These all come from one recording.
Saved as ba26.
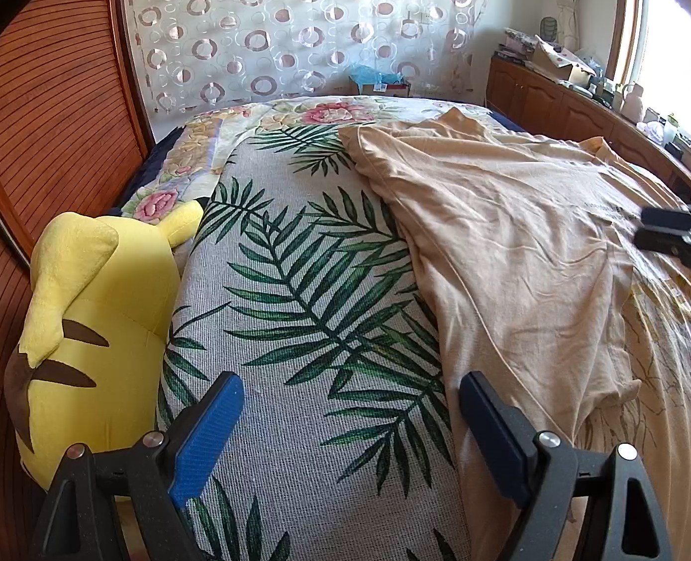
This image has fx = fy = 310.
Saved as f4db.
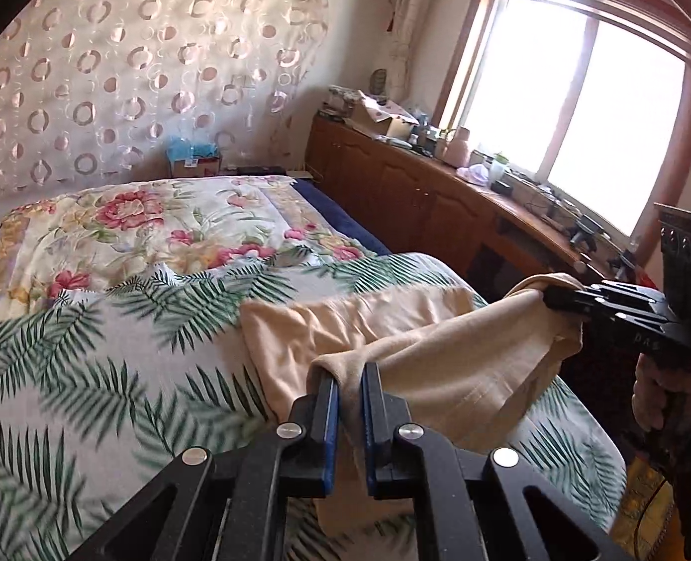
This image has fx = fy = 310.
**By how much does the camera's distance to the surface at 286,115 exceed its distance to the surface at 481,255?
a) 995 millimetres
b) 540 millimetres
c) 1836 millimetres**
b)

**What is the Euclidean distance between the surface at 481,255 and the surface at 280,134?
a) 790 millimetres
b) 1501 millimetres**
b)

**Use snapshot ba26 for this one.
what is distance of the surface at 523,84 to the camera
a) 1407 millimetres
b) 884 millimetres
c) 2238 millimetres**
a)

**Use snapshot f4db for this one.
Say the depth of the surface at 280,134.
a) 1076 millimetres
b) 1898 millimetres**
b)

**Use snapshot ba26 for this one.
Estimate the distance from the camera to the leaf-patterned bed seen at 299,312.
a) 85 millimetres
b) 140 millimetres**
b)

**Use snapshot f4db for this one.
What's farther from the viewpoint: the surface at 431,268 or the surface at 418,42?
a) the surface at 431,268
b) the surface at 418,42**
b)

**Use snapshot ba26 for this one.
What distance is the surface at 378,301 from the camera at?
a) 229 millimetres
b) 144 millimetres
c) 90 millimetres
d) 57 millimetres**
b)

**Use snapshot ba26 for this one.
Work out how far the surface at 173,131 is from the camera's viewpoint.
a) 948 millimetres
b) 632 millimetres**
a)

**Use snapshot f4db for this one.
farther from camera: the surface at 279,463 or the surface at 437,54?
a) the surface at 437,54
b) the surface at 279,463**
a)

